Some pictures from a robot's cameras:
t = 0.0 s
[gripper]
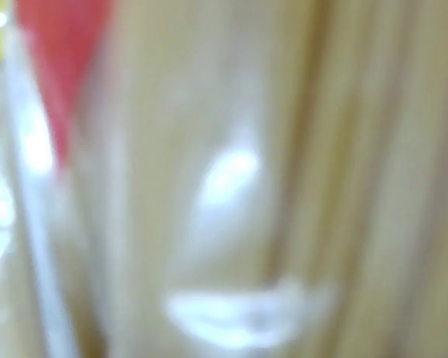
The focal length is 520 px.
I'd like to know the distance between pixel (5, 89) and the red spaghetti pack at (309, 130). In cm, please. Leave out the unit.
4.9
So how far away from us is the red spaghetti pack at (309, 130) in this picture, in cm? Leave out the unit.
5.1
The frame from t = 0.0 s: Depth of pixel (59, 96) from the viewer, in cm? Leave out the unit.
7.2
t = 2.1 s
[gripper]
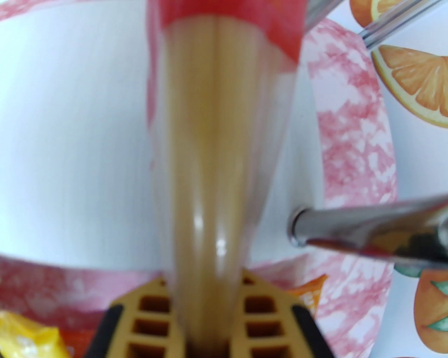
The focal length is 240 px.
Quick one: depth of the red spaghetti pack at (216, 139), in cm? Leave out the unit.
4.8
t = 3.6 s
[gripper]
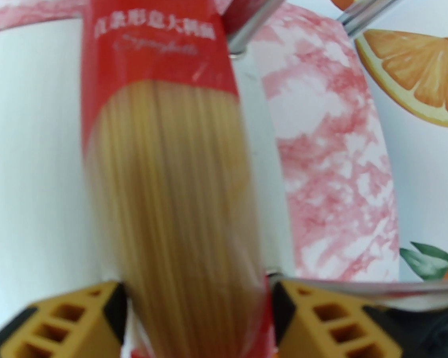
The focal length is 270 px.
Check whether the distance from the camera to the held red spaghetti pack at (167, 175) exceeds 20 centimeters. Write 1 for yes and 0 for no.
0
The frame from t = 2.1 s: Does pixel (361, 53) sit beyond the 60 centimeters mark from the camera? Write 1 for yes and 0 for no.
0
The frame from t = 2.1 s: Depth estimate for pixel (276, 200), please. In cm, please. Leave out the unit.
14.8
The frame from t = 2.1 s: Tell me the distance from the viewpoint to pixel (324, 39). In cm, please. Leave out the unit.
28.5
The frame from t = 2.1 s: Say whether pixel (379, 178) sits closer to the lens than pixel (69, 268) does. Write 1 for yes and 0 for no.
0
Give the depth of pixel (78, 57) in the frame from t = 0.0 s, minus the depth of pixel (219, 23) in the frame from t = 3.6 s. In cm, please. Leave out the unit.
-5.3
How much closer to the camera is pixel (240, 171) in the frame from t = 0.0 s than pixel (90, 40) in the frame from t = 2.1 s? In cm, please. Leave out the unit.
7.4
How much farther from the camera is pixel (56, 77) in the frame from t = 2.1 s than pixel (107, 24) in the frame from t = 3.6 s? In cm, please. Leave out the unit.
2.2
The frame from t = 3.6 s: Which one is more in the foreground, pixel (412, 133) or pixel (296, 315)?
pixel (296, 315)
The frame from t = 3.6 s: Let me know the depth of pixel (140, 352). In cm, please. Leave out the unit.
8.2
